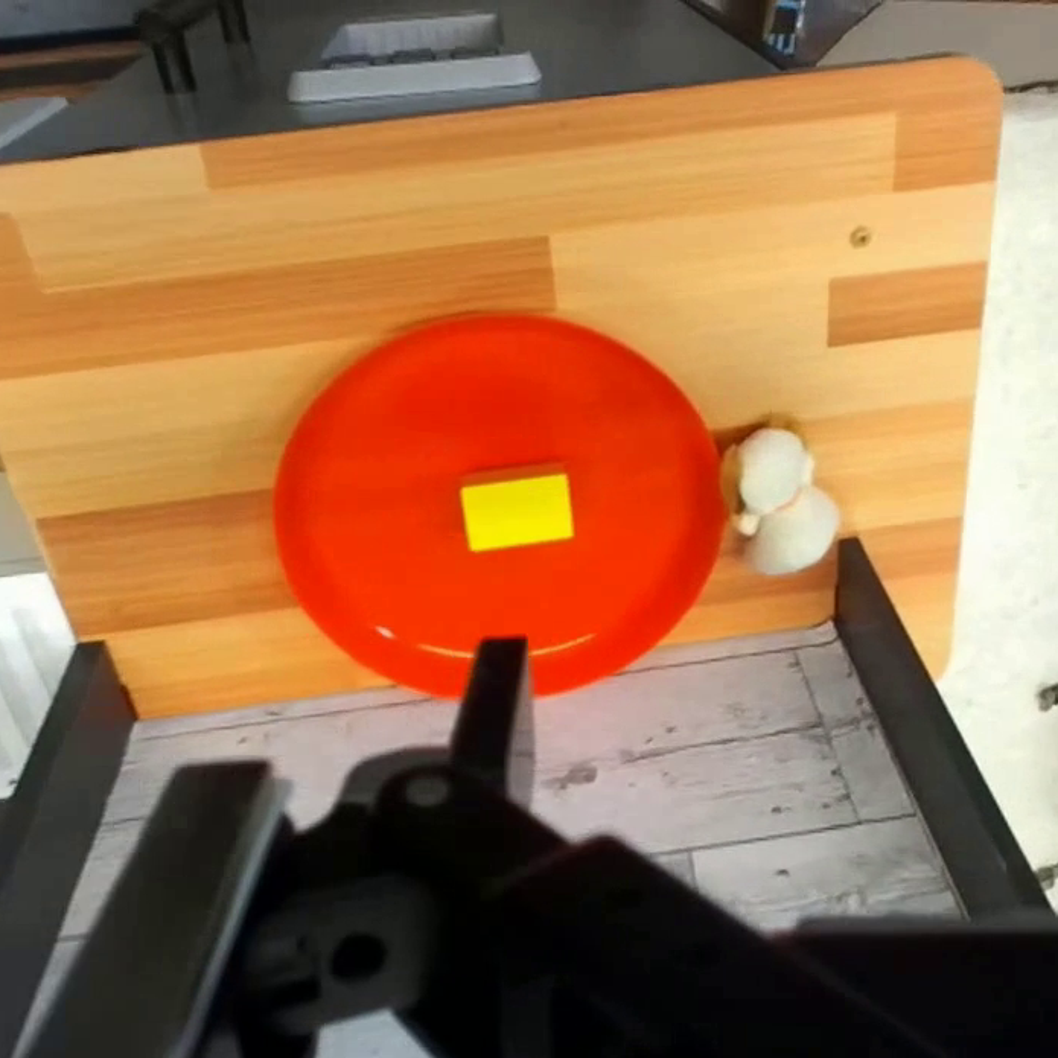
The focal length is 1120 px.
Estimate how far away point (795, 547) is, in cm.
48.2
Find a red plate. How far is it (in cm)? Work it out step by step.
Pixel: (490, 393)
Opposite edges: (274, 512), (718, 498)
Span in the image = √((718 − 274)² + (512 − 498)²) = 444 px
Physical span ≈ 18.3 cm
Distance = focal length × physical span / span in the image = 1120 × 18.3 / 444 = 46.2 cm
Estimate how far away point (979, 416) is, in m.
1.14
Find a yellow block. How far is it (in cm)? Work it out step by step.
Pixel: (518, 515)
Opposite edges: (463, 515), (570, 500)
Span in the image = √((570 − 463)² + (515 − 500)²) = 108 px
Physical span ≈ 4.3 cm
Distance = focal length × physical span / span in the image = 1120 × 4.3 / 108 = 44.6 cm
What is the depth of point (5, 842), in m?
0.42
